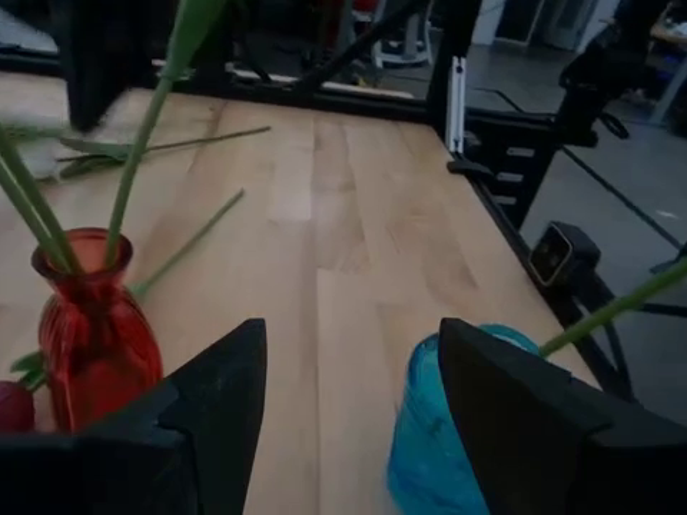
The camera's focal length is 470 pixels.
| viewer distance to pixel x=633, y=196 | 294.8 centimetres |
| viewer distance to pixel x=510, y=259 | 45.2 centimetres |
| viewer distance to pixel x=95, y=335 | 19.2 centimetres |
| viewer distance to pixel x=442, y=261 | 42.9 centimetres |
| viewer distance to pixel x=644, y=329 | 181.4 centimetres |
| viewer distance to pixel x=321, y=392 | 28.2 centimetres |
